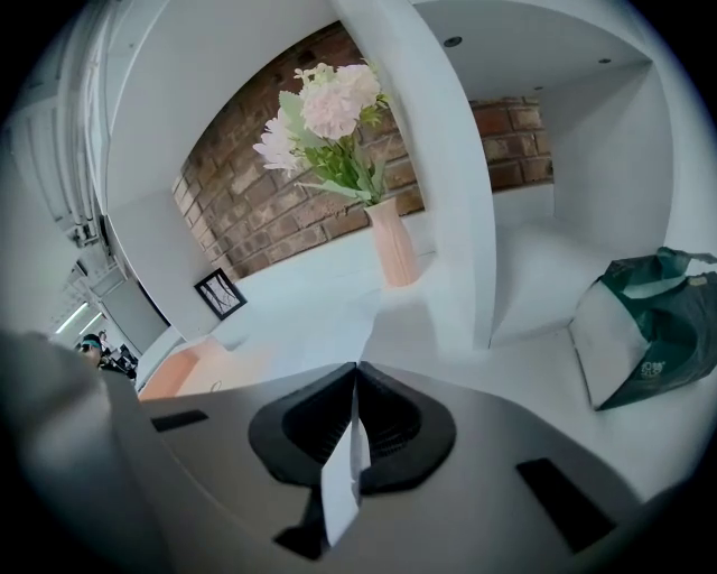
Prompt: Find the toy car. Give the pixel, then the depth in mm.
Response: Can't see any toy car.

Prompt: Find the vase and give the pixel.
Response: (394, 241)

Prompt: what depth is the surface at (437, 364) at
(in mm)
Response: 138 mm.

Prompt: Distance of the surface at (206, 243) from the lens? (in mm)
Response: 546 mm.

